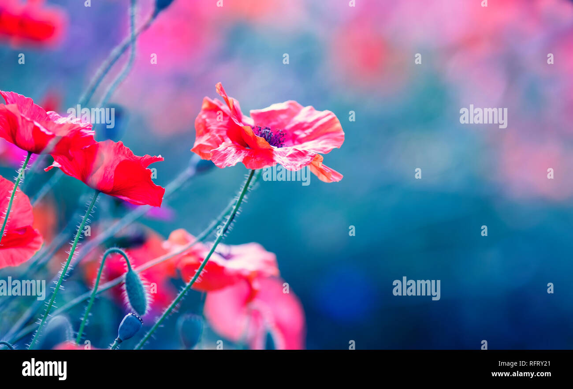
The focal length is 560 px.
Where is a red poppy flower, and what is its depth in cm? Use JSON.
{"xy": [267, 135], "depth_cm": 29.4}
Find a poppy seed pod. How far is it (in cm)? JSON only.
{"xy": [135, 293], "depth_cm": 25.5}
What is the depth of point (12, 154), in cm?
34.1
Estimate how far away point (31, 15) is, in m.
0.396
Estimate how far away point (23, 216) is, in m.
0.242
